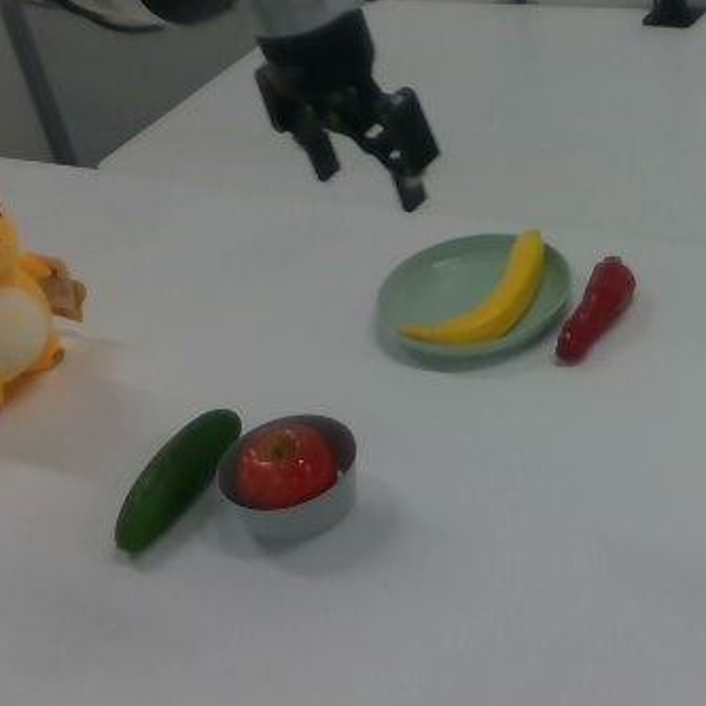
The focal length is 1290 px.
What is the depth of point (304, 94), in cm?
88.1
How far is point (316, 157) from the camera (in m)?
0.991
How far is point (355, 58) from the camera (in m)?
0.876
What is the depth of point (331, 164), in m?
1.006
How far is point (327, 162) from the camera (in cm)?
100.2
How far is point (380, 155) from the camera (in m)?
0.922
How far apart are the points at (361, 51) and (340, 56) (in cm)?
2.0
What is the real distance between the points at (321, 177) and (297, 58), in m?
0.158
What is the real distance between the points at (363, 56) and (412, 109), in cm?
4.9
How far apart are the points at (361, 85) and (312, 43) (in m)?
0.052
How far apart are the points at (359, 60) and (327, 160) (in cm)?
13.9
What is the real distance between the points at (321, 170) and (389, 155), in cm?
10.1
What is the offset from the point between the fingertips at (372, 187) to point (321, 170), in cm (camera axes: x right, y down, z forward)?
-4.1, -1.4, 1.2
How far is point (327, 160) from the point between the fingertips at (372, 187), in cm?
4.5
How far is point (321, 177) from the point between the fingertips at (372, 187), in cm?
4.5
